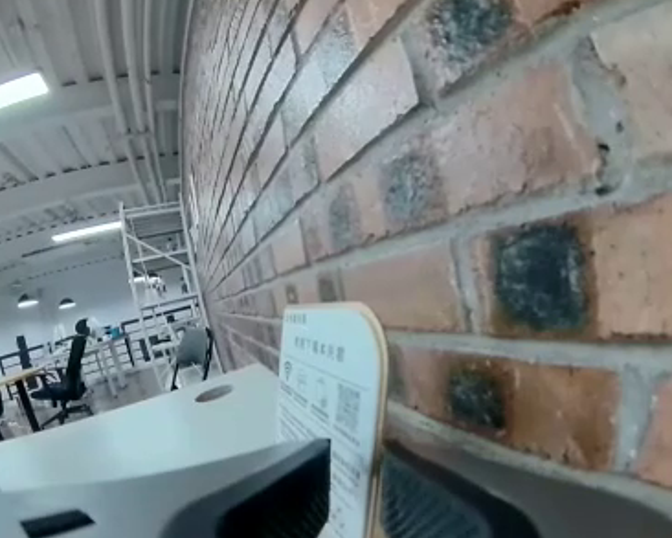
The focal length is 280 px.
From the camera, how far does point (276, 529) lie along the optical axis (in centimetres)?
6.0

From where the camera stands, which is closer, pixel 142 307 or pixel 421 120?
pixel 421 120

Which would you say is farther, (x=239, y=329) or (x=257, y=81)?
(x=239, y=329)

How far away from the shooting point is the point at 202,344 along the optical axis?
1229mm

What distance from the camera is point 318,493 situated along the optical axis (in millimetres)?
83

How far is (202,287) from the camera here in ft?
8.029

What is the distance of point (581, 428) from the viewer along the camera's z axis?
78 millimetres

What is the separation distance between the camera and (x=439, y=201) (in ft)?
0.433

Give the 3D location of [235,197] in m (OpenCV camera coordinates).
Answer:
(-0.197, -0.143, 0.534)

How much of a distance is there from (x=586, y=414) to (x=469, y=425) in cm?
7.0

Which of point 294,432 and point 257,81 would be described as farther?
point 257,81

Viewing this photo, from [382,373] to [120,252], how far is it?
5070 millimetres

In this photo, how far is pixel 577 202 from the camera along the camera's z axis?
7.6 centimetres

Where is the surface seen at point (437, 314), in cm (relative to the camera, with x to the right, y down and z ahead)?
(5.7, 2.5, 14.5)

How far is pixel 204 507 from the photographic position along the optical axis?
0.160 feet

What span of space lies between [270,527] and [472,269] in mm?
128

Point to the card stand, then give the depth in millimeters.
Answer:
(335, 403), 119 millimeters

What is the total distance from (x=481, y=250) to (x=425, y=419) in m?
0.123
